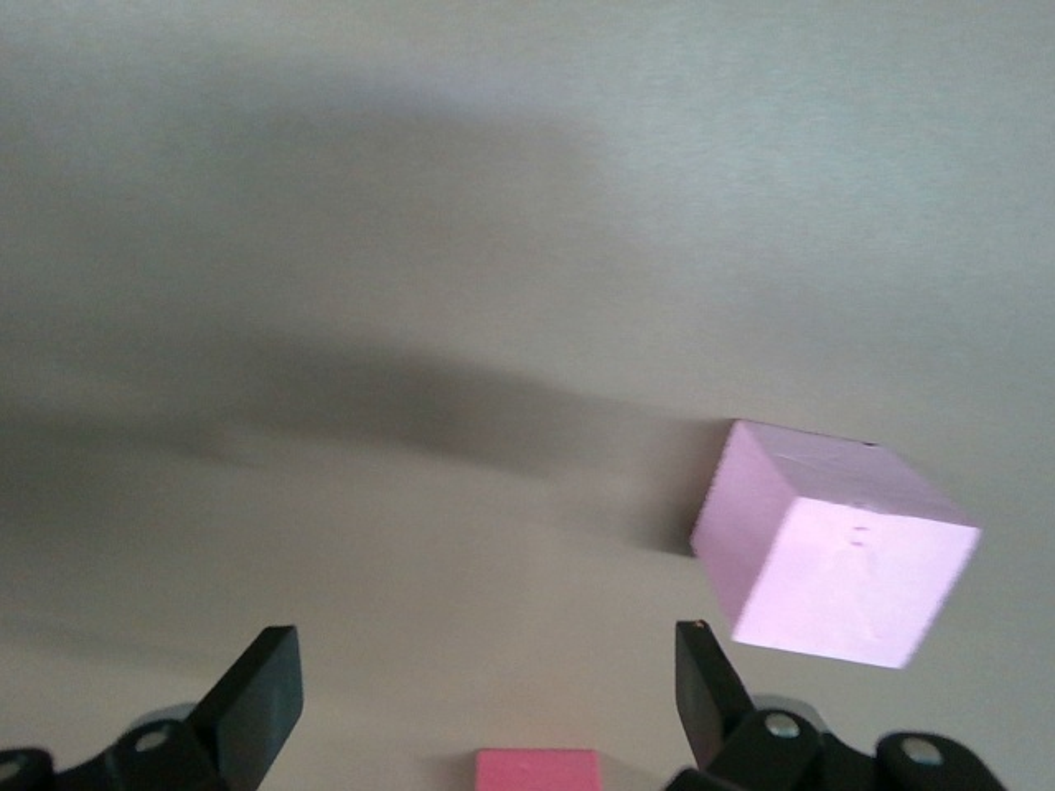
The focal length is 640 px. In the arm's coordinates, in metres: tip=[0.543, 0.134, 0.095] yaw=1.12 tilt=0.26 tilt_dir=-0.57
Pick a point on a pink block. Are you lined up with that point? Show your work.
Pink block: at (833, 552)
Spot straight below the gripper: (509, 456)
Offset right in the image ≈ 0.107 m
Offset up in the image ≈ -0.008 m
Image right, in the arm's axes = (cos(yaw), sin(yaw)) = (cos(1.12), sin(1.12)) = (0.436, 0.900)
Image up, in the arm's axes = (-sin(yaw), cos(yaw)) = (-0.900, 0.436)
Move = offset right × image right + offset up × image up = 0.107 × (0.436, 0.900) + (-0.008) × (-0.900, 0.436) = (0.054, 0.093) m
Target = tip + move = (0.543, 0.134) + (0.054, 0.093) = (0.597, 0.227) m
Length of the move = √(0.054² + 0.093²) = 0.108 m
Lined up (within 0.02 m)? 0.108 ≥ 0.02, so no
